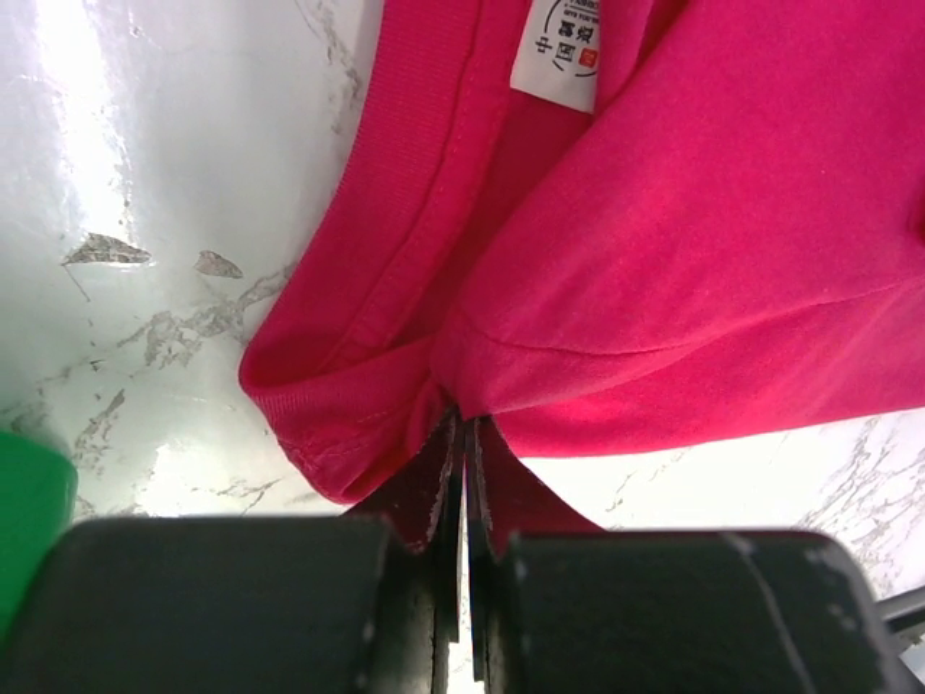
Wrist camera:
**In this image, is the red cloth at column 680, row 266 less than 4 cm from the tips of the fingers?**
Nope.

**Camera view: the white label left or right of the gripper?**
right

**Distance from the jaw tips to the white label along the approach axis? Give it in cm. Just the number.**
3.3

